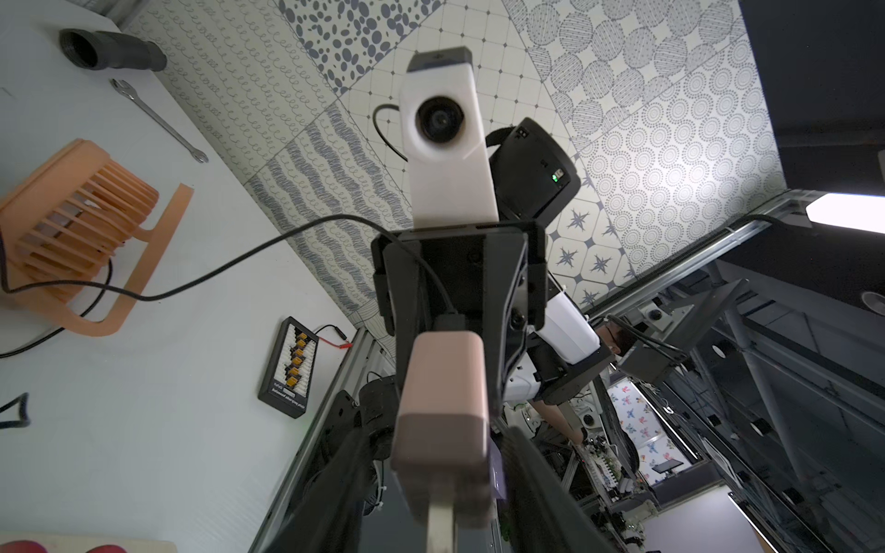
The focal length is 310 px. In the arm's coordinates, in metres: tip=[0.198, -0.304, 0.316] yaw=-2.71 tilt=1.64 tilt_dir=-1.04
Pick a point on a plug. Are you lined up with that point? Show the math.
Plug: at (443, 383)
Spot straight below the gripper: below the image
Error right in the image ≈ -0.014 m
Error up in the image ≈ 0.004 m
Image right, in the arm's axes = (cos(yaw), sin(yaw)) = (cos(-2.71), sin(-2.71)) = (-0.908, -0.418)
Image up, in the arm's axes = (-sin(yaw), cos(yaw)) = (0.418, -0.908)
Move = error right · image right + error up · image up = -0.014 · (-0.908, -0.418) + 0.004 · (0.418, -0.908) = (0.014, 0.002) m
Goal = tip + move = (0.198, -0.304) + (0.014, 0.002) = (0.212, -0.302) m
Length of the move = √(0.014² + 0.002²) = 0.014 m
Lined up (within 0.02 m)? 0.014 < 0.02, so yes
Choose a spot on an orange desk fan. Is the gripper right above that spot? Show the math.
Orange desk fan: at (72, 211)
Spot straight below the gripper: below the image
Error right in the image ≈ -0.195 m
Error up in the image ≈ 0.165 m
Image right, in the arm's axes = (cos(yaw), sin(yaw)) = (cos(-2.71), sin(-2.71)) = (-0.908, -0.418)
Image up, in the arm's axes = (-sin(yaw), cos(yaw)) = (0.418, -0.908)
Move = error right · image right + error up · image up = -0.195 · (-0.908, -0.418) + 0.165 · (0.418, -0.908) = (0.246, -0.068) m
Goal = tip + move = (0.198, -0.304) + (0.246, -0.068) = (0.444, -0.372) m
Length of the move = √(0.246² + (-0.068)²) = 0.255 m
Lined up (within 0.02 m)? 0.255 ≥ 0.02, so no
